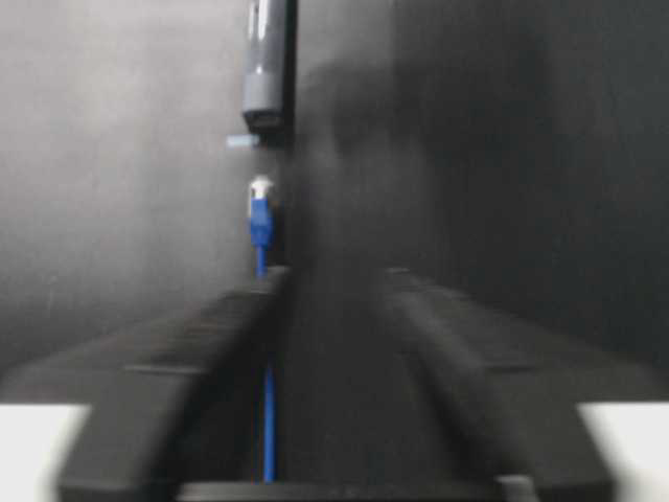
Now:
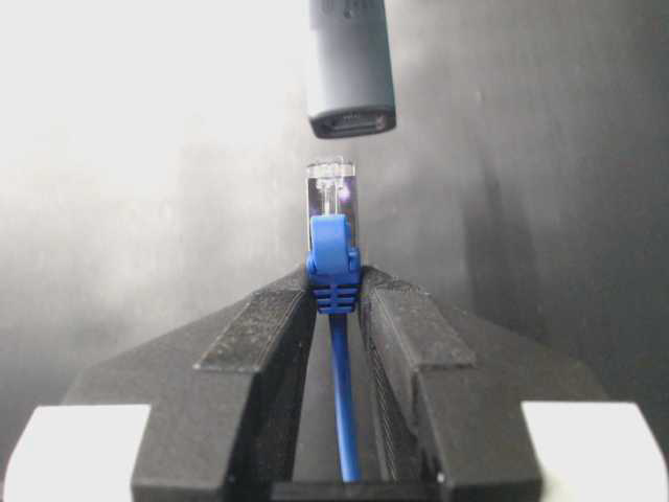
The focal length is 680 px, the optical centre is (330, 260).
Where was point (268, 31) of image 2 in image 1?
out of view
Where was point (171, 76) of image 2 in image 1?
out of view
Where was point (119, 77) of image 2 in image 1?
out of view
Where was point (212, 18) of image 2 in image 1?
out of view
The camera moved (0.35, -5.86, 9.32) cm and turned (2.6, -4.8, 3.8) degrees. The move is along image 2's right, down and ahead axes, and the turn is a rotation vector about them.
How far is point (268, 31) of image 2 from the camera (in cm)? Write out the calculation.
Same point in image 1: out of view, so can't triangulate
Estimated depth ≈ 29.0 cm
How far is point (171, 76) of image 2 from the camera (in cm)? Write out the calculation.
Same point in image 1: out of view, so can't triangulate
Estimated depth ≈ 29.1 cm
